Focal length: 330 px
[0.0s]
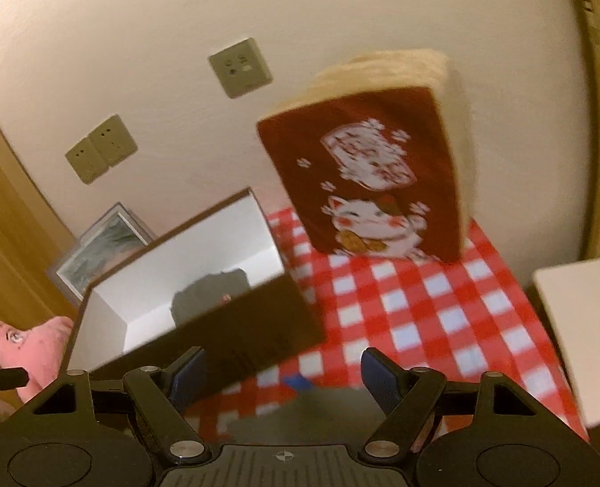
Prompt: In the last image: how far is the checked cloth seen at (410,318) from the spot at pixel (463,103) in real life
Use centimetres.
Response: 29.5

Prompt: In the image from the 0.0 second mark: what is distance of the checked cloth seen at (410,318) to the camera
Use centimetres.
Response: 35.3

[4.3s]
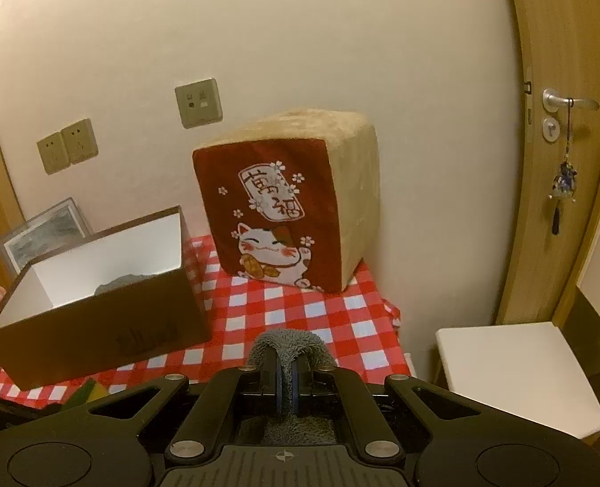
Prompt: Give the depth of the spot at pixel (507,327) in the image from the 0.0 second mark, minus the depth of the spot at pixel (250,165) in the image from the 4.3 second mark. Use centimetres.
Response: -14.6

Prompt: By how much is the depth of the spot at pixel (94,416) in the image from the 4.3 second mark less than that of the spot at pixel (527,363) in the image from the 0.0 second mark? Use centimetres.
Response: 18.9

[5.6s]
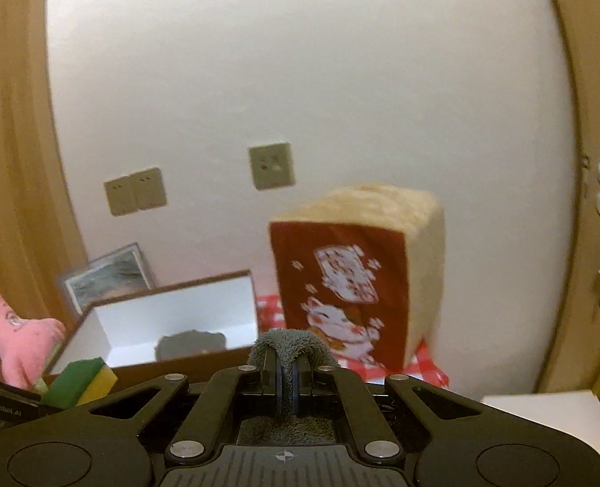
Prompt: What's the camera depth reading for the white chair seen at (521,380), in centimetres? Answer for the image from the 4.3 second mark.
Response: 59.9

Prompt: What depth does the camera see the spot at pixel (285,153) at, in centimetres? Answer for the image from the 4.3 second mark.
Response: 39.8

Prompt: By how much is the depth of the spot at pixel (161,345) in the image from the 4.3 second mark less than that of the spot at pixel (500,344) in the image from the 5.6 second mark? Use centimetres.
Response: 34.3

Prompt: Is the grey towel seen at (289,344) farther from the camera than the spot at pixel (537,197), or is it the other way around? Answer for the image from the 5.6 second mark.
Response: spot at pixel (537,197)

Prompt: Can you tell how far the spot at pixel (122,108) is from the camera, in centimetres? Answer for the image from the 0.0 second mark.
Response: 54.3

